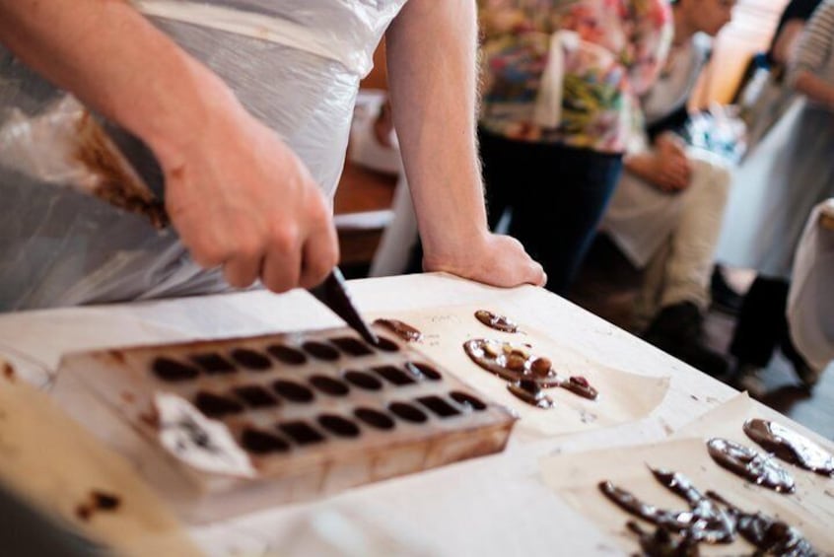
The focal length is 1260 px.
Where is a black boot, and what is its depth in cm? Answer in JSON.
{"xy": [685, 338], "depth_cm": 244.2}
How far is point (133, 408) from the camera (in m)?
0.674
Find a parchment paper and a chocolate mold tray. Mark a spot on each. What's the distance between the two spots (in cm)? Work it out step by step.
Parchment paper: pixel (564, 360), depth ≈ 95.3 cm
Chocolate mold tray: pixel (302, 406), depth ≈ 70.8 cm
Offset in the image plane ≈ 17.6 cm
Depth offset = 95.3 - 70.8 = 24.5 cm
Straight-line distance = sqrt(offset in the image plane^2 + depth offset^2) = sqrt(17.6^2 + 24.5^2) = 30.2 cm
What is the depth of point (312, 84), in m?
0.902
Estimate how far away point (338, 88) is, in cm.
92.7
